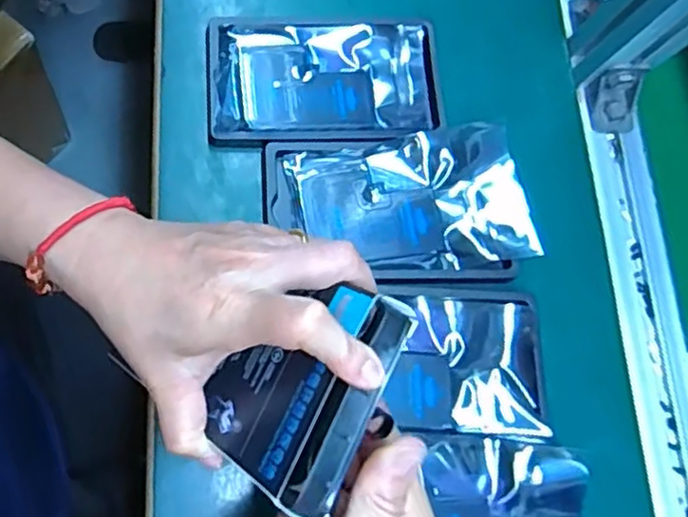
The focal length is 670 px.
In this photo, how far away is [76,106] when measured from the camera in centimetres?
115.6

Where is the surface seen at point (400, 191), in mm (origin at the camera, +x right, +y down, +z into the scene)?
(36, -45, 459)

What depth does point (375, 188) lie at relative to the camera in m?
0.45

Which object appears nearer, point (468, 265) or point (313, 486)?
point (313, 486)

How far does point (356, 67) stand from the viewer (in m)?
0.48

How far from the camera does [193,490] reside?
398mm

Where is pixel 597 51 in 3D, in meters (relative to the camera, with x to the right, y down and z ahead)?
(0.168, -0.142, 0.487)

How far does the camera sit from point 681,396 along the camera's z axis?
1.594 feet

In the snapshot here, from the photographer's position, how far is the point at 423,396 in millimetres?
432

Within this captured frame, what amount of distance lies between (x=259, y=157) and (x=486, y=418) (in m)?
0.21

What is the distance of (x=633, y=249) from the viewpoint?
50.1cm

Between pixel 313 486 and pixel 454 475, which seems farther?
pixel 454 475

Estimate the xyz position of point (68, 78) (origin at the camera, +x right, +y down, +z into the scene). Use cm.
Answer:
(-50.7, -33.2, 115.2)

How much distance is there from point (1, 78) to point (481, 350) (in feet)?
2.32

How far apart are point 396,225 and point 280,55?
0.468 ft

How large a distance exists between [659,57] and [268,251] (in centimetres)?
32.1

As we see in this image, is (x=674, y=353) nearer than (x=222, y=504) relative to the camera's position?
No

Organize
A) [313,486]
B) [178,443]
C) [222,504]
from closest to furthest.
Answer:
[313,486] → [178,443] → [222,504]

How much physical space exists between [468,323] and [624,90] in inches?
8.05

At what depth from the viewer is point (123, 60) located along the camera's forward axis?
1173mm

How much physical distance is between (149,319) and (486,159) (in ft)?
0.88

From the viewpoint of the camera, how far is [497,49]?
51.0 cm

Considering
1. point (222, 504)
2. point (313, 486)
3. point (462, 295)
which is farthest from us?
point (462, 295)
